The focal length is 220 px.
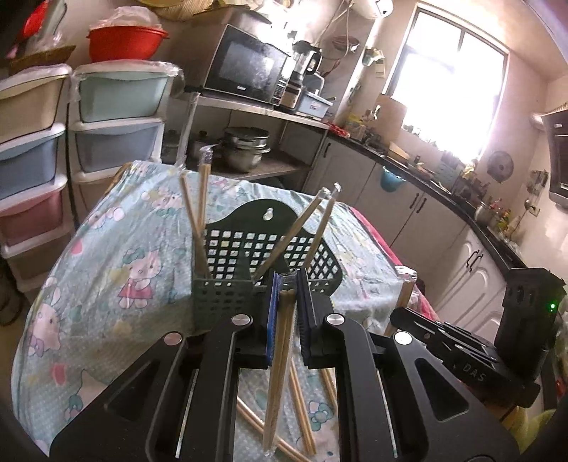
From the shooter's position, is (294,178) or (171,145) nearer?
(171,145)

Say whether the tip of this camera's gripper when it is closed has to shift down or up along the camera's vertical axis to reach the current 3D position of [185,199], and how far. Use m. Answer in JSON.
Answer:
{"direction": "up", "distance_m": 0.060}

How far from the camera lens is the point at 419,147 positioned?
1.632 m

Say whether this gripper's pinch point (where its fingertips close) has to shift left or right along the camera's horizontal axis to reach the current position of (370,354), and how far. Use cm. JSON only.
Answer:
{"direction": "right", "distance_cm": 2.9}

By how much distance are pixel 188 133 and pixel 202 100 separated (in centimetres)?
12.2

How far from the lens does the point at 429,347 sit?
0.128 metres

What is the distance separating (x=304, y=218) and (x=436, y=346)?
7.91 inches

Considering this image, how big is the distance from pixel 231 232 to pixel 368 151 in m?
1.453

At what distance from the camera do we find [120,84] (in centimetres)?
37.4

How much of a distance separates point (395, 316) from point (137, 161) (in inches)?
26.72

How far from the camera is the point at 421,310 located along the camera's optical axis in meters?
0.415

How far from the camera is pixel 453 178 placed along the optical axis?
1.499 metres

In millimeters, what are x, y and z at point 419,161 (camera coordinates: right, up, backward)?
(1218, 583, -1621)

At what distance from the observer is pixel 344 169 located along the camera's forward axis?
156.1 cm

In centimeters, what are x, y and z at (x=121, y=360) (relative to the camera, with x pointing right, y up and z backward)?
(-18.8, -15.4, -16.5)

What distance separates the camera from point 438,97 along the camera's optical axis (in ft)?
4.712

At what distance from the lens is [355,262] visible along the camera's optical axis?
503 millimetres

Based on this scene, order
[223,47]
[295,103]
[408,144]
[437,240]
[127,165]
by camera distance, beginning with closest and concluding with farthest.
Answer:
[127,165]
[223,47]
[295,103]
[437,240]
[408,144]

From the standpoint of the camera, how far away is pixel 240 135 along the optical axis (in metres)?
0.968

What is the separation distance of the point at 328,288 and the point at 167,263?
0.810 ft

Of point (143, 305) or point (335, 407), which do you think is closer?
point (335, 407)

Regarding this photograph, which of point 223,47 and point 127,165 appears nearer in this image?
point 127,165

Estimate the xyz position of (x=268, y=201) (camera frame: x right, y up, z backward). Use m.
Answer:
(-0.017, 0.030, -0.252)

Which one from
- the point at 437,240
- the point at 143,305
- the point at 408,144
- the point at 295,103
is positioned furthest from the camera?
the point at 408,144

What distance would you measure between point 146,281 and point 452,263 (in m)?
1.578

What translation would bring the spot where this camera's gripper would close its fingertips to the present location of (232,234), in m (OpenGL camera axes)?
(-0.061, 0.026, -0.129)

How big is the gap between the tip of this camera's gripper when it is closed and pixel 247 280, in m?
0.092
